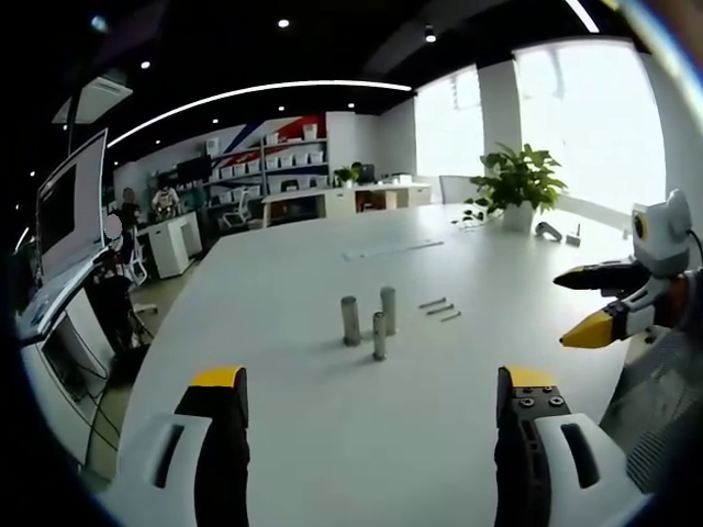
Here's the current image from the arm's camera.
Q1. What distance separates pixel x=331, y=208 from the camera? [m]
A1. 2.940m

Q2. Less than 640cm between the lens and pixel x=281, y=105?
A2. Yes

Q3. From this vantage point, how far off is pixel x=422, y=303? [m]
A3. 0.375m

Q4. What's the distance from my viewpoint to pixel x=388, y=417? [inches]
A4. 7.4in

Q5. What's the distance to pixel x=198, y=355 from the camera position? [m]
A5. 0.257m

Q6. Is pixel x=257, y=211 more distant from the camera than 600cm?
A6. No

